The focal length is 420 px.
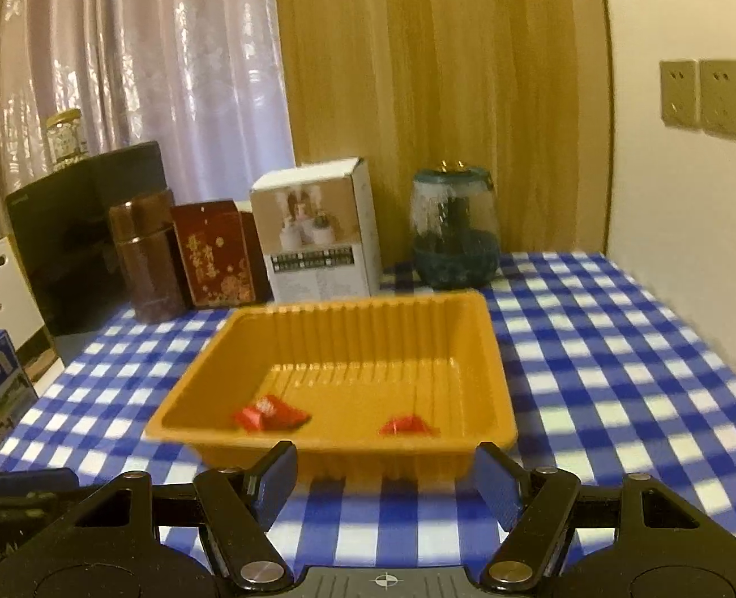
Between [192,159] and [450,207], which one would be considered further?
[192,159]

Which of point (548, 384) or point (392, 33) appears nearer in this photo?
point (548, 384)

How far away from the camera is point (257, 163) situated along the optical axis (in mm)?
1471

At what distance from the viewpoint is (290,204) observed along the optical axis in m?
0.51

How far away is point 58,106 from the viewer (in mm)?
1296

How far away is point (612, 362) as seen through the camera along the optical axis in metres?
0.39

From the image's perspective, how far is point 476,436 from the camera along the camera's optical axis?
247mm

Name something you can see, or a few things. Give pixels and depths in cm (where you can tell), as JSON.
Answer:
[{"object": "dark cabinet", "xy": [75, 229], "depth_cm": 74.8}, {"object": "glass jar", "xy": [65, 136]}]

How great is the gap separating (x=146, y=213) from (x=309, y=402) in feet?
1.28

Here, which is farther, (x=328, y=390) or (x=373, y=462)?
(x=328, y=390)

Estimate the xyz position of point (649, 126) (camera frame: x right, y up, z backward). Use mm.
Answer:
(393, 260, -472)

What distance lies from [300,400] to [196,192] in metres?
1.34

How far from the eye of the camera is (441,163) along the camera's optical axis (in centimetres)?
62.0

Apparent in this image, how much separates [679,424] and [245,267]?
22.22 inches

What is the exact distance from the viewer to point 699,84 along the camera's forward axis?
33.6 centimetres

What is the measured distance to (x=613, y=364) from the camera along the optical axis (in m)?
0.39

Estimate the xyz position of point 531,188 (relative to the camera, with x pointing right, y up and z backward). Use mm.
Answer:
(257, 182, -629)

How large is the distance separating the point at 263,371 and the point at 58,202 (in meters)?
0.68
